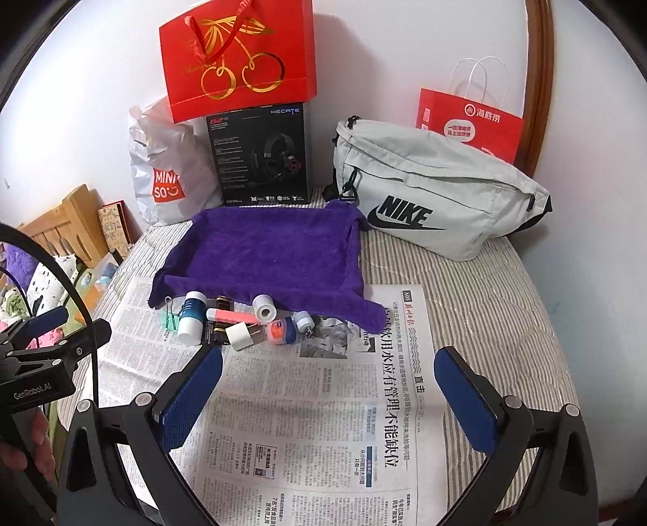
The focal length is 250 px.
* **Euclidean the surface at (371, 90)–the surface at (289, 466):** 672 mm
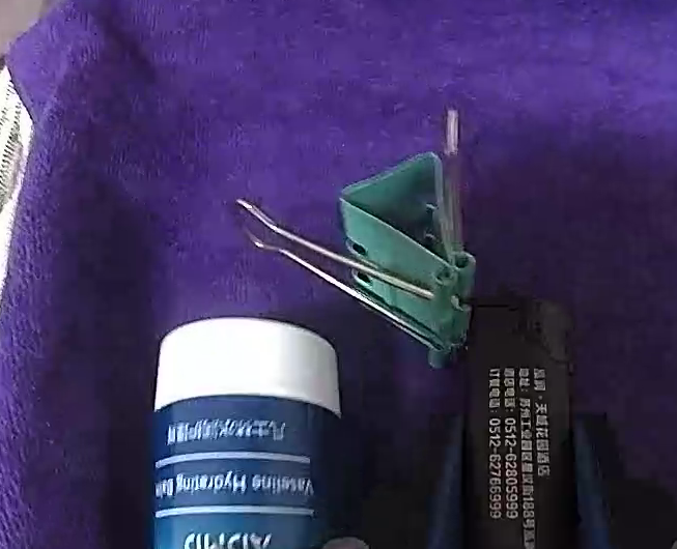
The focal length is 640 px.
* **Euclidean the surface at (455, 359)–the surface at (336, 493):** 47 mm
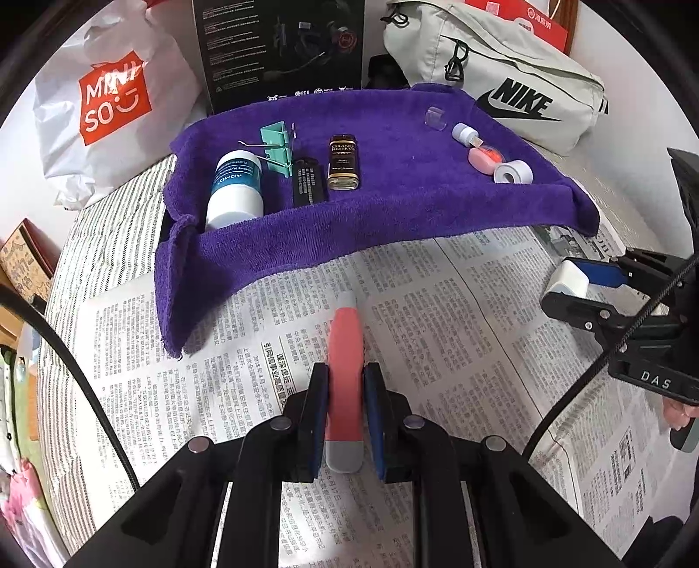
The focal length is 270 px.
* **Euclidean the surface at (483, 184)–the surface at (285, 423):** 174 mm
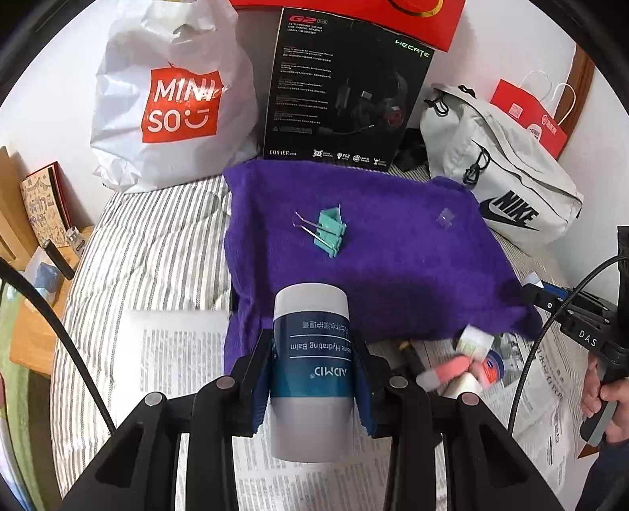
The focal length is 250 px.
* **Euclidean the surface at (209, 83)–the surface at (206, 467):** 268 mm
